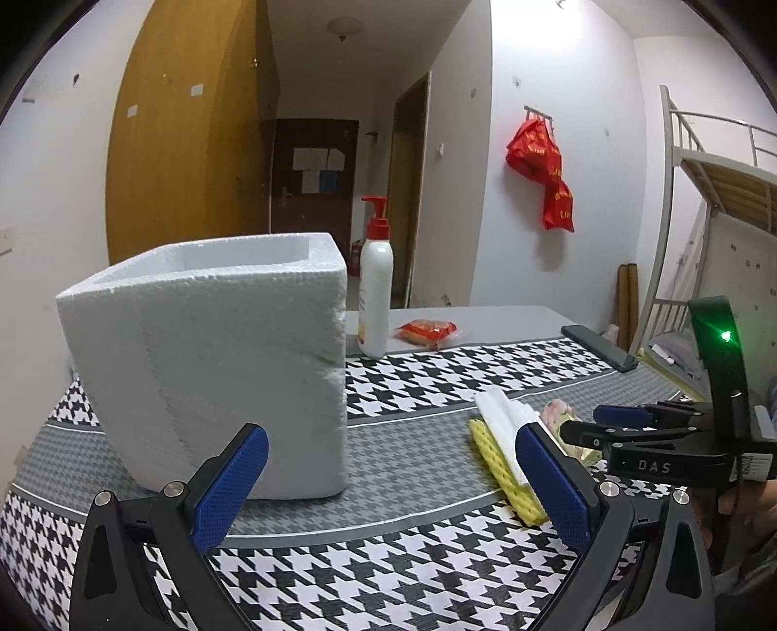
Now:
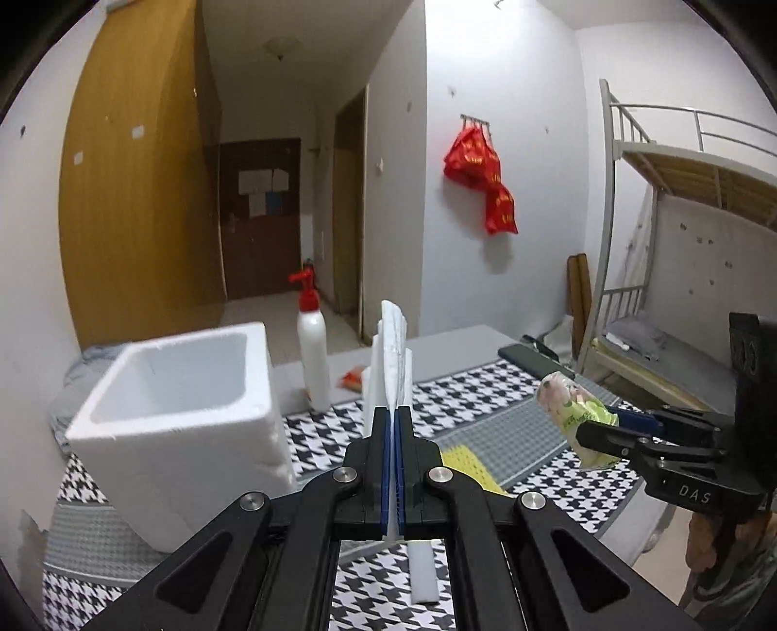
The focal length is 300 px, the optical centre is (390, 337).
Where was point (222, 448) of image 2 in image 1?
[263, 318]
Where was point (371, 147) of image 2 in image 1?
[432, 132]
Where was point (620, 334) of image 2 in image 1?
[666, 347]
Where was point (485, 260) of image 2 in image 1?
[540, 255]
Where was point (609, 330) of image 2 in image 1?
[655, 342]
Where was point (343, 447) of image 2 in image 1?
[397, 395]
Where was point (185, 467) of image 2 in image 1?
[201, 346]
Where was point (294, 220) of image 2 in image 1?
[346, 202]
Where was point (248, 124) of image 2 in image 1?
[306, 103]
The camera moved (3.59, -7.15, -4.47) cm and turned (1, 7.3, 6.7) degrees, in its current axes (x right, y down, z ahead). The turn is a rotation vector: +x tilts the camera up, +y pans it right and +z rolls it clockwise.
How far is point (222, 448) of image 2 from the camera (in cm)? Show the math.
Match in image 1: (263, 318)
Lens distortion: too large to triangulate
Depth by eye ≈ 16.4 cm
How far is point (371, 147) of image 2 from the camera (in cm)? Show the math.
Match in image 1: (432, 132)
Lens distortion: too large to triangulate
Depth by eye ≈ 174.9 cm
